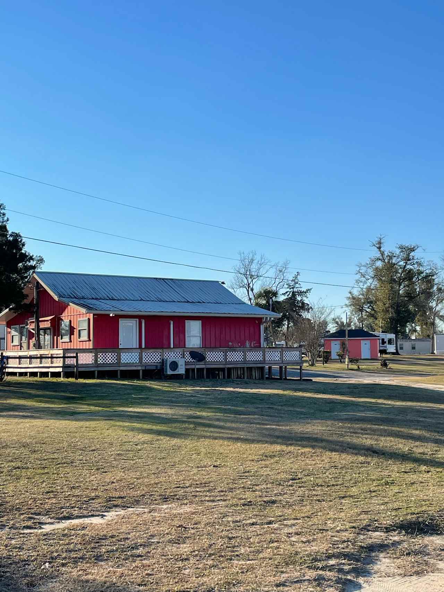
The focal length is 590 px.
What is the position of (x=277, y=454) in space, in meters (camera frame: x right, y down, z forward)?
(0.94, 2.67, 9.98)

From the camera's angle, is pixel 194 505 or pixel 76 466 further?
pixel 76 466

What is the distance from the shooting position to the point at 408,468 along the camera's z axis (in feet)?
30.8

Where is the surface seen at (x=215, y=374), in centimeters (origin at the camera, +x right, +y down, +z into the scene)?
(-31, 397, 3012)

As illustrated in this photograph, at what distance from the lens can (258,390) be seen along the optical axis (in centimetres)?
2286

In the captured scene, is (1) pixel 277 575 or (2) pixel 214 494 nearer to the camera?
(1) pixel 277 575

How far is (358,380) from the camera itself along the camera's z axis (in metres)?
33.1

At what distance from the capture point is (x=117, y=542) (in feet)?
18.2

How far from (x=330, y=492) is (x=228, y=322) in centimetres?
2539

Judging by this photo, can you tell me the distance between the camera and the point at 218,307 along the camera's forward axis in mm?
33438

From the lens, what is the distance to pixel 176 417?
14297 millimetres

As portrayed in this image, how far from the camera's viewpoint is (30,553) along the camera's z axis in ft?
17.1

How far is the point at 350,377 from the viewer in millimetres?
36500

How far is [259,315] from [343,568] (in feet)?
92.2

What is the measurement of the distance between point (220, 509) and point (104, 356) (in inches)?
797

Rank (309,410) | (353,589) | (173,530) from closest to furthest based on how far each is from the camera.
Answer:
(353,589)
(173,530)
(309,410)

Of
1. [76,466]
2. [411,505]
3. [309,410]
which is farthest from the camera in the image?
[309,410]

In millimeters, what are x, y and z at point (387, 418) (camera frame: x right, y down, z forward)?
(4199, 3095, 15000)

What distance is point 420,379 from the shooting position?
35094 millimetres

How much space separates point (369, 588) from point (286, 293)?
6793cm

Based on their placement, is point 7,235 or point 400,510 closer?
point 400,510

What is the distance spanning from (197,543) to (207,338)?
26748 mm

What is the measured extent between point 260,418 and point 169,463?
227 inches
